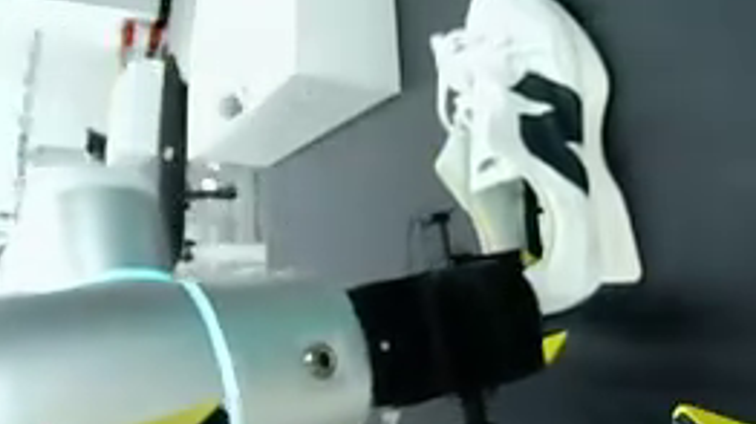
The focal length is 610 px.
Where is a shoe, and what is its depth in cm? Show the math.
Location: (523, 82)
Endpoints: (438, 162), (600, 134)
Apparent size = √((600 - 438)² + (162 - 134)²) = 164 px
Real size ≈ 12.8 cm
Distance = focal length · real size / apparent size = 610 · 12.8 / 164 = 47.6 cm
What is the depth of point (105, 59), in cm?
448.5
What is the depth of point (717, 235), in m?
0.401
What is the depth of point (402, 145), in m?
0.692
